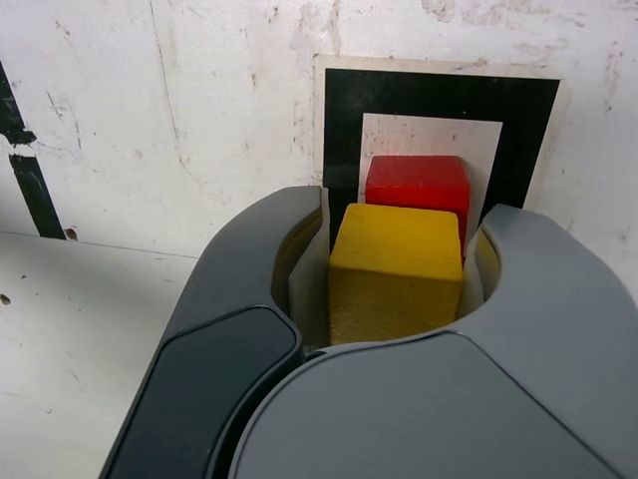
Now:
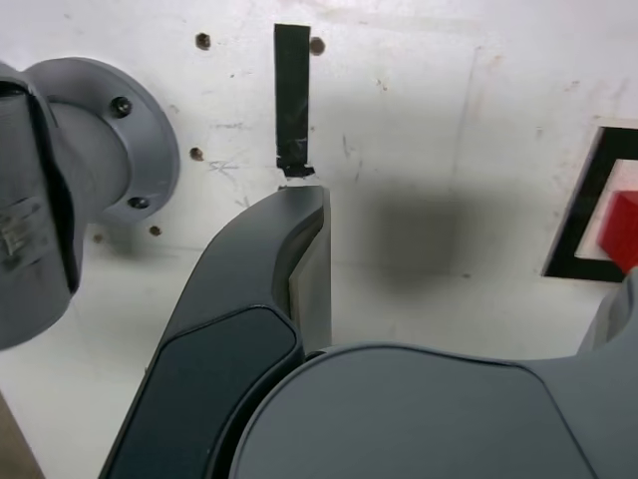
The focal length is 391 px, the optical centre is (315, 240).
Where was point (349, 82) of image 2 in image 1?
[27, 24]
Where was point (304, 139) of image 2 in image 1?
[11, 97]
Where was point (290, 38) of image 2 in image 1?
out of view
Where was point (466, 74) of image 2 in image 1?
[145, 7]
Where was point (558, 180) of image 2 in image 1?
[299, 142]
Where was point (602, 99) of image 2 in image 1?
[315, 30]
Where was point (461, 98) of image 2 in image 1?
[151, 39]
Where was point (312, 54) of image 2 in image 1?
out of view
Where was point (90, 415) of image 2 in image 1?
out of view
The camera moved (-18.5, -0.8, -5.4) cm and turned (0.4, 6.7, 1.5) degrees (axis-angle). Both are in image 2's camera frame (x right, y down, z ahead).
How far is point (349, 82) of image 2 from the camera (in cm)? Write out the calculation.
Match in image 1: (27, 24)
Lens distortion: small
With the camera's turn undone = (27, 24) rotated by (-0.4, -6.7, -1.5) degrees = (-56, 15)
Disparity in x = -56 − 349 = -405 px
Pixels from centre = -56 − 315 = -371 px
Depth = (focal length × move right − pixels from centre × move ahead) ÷ disparity = (391 × (-18.5) − (-371) × (-5.4)) ÷ (-405) = (-7233.5 − 2003.4) ÷ (-405) = -9236.9 ÷ (-405) = 22.8 cm
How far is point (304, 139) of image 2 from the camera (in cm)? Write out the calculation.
Match in image 1: (11, 97)
Lens distortion: small
With the camera's turn undone = (11, 97) rotated by (-0.4, -6.7, -1.5) degrees = (-73, 94)
Disparity in x = -73 − 304 = -377 px
Pixels from centre = -73 − 315 = -388 px
Depth = (focal length × move right − pixels from centre × move ahead) ÷ disparity = (391 × (-18.5) − (-388) × (-5.4)) ÷ (-377) = (-7233.5 − 2095.2) ÷ (-377) = -9328.7 ÷ (-377) = 24.7 cm
